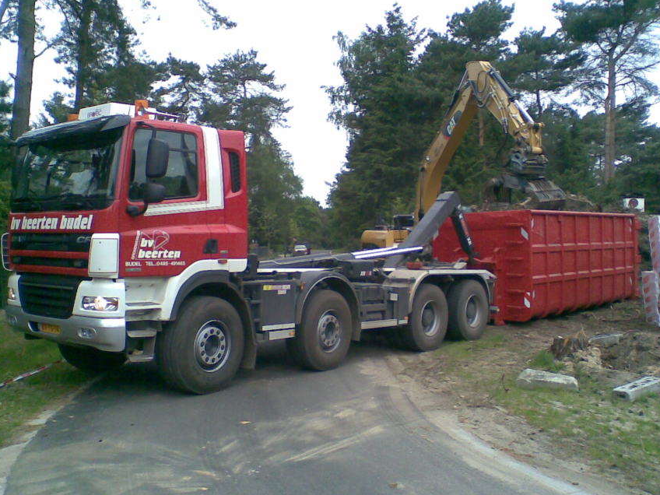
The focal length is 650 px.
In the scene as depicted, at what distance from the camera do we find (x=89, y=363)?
341 inches

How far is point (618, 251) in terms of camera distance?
1496 centimetres

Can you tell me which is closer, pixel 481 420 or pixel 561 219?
pixel 481 420

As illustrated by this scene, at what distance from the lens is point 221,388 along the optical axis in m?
7.87

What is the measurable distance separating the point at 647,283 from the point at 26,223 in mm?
10353

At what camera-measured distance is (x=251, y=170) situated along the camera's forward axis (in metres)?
48.2

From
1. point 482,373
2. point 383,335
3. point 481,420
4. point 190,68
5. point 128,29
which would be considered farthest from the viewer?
point 190,68

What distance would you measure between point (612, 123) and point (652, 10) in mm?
6777

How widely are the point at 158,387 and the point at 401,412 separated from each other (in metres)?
3.06

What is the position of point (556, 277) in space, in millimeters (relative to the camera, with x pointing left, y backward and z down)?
(-4450, -12726, 590)

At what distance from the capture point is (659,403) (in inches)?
276

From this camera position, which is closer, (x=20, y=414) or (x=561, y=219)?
(x=20, y=414)

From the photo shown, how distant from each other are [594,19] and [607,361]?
2506 cm

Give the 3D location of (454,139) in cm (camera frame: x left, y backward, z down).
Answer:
(-301, -1569, -261)

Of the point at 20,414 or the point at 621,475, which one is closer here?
the point at 621,475

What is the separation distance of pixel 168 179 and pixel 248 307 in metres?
1.85

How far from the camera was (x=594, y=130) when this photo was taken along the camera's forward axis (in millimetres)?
35139

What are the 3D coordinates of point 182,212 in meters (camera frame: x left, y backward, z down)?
(1.69, -7.45, -0.40)

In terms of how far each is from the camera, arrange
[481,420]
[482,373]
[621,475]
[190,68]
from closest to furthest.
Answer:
[621,475] < [481,420] < [482,373] < [190,68]

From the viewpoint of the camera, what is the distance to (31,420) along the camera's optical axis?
669 cm

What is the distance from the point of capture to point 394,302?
10066 millimetres

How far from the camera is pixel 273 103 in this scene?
143 ft

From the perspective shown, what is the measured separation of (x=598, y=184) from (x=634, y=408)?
98.9 ft
